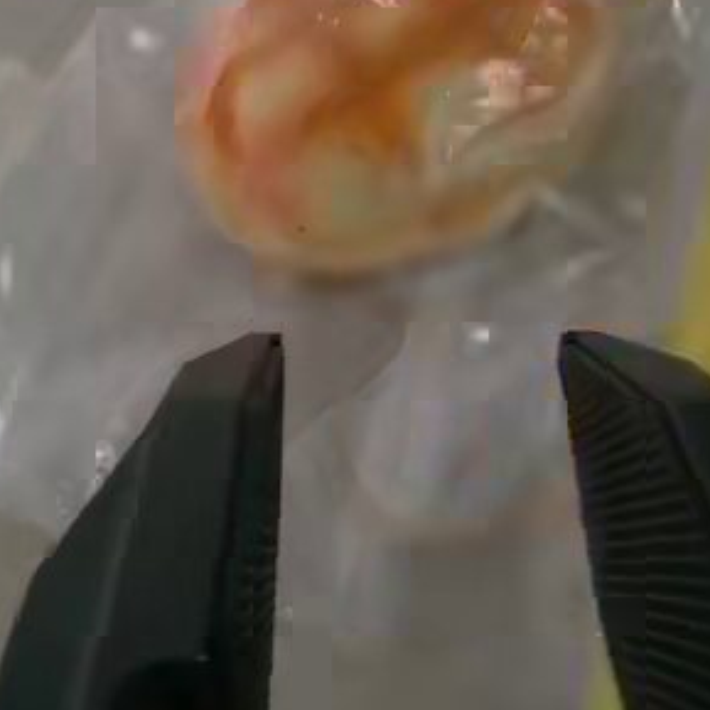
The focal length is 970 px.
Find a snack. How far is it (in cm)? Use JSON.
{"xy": [399, 79], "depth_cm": 18.9}
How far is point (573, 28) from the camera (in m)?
0.185
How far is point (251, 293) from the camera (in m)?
0.205
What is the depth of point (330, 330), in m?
0.195
